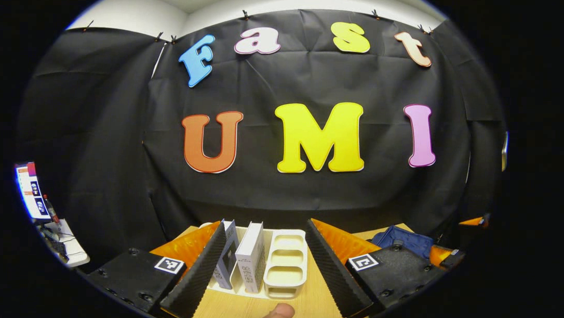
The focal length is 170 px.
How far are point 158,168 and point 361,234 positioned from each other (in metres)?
1.26

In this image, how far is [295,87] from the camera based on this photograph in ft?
2.27

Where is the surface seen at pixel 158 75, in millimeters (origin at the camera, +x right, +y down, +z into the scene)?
(-934, -722, 837)

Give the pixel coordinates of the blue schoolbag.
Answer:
(402,236)

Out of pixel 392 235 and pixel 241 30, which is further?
pixel 241 30

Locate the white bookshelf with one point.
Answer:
[285,270]

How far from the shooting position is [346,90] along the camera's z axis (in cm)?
64.5

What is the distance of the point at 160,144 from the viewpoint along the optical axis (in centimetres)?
84.4

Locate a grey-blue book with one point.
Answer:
(226, 255)

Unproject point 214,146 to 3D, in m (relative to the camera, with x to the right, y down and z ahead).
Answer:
(-0.343, -0.070, 0.783)

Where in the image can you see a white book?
(251, 257)

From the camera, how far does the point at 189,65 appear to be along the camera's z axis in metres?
0.79

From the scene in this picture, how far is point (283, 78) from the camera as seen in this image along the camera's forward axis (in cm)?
70.0

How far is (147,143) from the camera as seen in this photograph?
0.86 metres

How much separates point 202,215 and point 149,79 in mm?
1261

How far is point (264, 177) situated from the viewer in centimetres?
72.6

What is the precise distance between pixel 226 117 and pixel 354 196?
0.73 m

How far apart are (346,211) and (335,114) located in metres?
0.48

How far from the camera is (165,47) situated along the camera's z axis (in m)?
0.81
